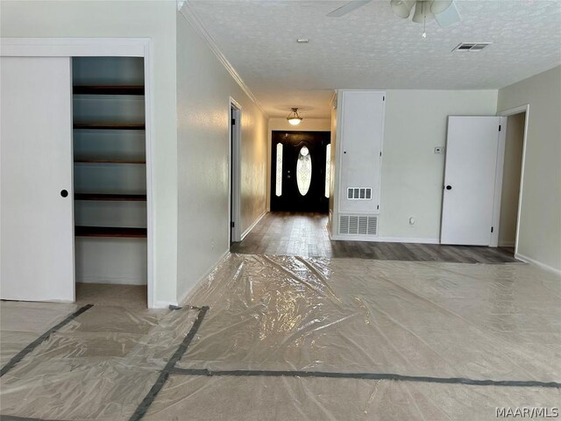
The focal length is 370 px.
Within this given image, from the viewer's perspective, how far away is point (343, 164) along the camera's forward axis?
5965mm

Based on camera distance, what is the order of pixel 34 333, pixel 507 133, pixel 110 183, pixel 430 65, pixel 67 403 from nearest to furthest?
pixel 67 403 < pixel 34 333 < pixel 110 183 < pixel 430 65 < pixel 507 133

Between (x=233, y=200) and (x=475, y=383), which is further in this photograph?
(x=233, y=200)

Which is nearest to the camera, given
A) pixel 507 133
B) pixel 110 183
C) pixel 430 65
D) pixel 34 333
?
pixel 34 333

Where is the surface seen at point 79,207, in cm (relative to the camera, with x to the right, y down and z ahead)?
(-196, -3, 364)

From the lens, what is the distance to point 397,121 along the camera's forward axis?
5.88m

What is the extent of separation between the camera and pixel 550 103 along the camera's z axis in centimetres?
442

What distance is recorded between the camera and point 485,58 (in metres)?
4.12

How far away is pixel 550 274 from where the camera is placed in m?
4.12

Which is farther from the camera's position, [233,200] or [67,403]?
[233,200]

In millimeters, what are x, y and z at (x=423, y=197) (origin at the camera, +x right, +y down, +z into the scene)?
(2290, -203, 5961)

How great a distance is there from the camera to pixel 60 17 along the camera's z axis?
2.84 metres

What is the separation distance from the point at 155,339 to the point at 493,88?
226 inches

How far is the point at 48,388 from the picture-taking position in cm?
188

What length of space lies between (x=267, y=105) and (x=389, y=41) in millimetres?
4335

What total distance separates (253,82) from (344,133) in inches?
63.5

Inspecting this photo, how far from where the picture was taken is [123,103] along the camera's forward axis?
11.4ft

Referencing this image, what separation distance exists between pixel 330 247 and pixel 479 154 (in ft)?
8.88

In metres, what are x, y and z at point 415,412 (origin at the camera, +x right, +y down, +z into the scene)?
(0.63, 0.95, 1.75)

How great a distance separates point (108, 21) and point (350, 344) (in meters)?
2.91

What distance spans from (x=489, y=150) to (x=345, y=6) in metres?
4.30

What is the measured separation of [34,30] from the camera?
2.87m

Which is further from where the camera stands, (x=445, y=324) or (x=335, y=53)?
(x=335, y=53)
